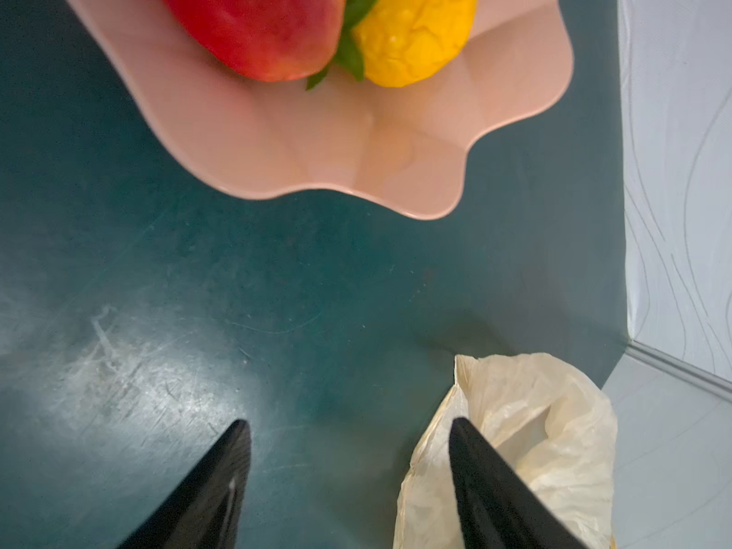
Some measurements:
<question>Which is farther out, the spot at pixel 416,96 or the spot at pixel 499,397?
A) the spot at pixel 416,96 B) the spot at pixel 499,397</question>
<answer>B)</answer>
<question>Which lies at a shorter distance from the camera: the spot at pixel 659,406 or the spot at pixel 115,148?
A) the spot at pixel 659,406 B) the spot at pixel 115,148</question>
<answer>B)</answer>
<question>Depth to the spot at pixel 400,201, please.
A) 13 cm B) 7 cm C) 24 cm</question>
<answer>A)</answer>
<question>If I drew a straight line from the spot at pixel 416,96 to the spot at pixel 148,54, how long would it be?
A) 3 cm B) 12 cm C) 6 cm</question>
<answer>B)</answer>
